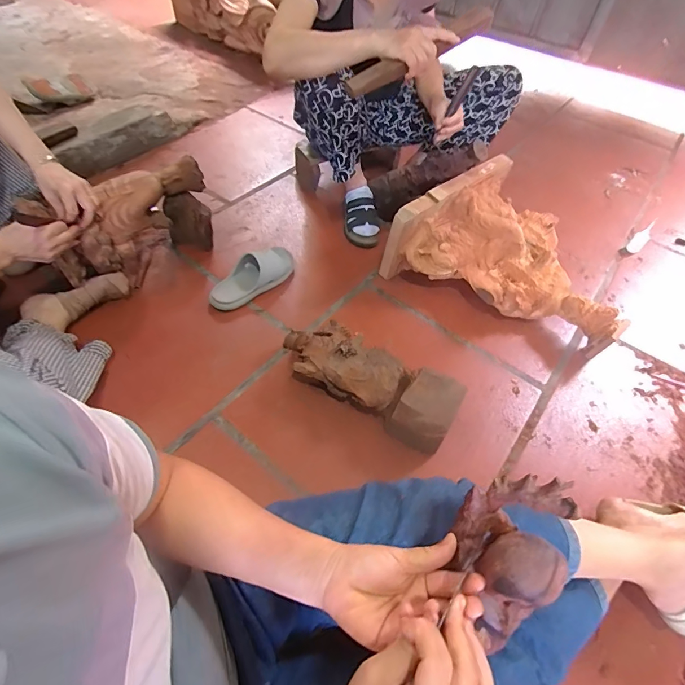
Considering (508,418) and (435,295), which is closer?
(508,418)

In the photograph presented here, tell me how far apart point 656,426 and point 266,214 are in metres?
1.127

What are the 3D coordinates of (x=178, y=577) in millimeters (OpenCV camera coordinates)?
(-154, 220, 365)

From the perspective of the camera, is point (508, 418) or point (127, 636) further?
point (508, 418)

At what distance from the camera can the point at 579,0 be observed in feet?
5.731

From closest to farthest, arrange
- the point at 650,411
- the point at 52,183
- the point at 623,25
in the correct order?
the point at 52,183
the point at 650,411
the point at 623,25

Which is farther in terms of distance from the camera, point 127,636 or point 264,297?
point 264,297

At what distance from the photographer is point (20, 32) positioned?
1851 mm

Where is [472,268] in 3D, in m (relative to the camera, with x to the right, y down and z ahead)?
(0.323, -0.183, 0.967)

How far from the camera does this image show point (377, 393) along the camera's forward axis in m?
0.742

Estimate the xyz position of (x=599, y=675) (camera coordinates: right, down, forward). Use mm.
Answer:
(372, 483, 564)

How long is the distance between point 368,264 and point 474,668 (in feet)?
3.093

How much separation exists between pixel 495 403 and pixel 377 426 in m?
0.268

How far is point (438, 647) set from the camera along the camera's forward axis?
250mm

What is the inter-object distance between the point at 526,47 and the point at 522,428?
1946 mm

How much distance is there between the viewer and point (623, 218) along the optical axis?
129.7 centimetres

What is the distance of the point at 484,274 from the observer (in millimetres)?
945

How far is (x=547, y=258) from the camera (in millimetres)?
933

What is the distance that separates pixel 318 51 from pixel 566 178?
1110 millimetres

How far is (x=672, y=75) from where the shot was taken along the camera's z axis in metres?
1.715

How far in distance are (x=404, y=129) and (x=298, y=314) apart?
2.351 ft

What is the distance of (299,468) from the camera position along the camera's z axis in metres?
0.715

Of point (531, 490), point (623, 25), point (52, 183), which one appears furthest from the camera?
point (623, 25)
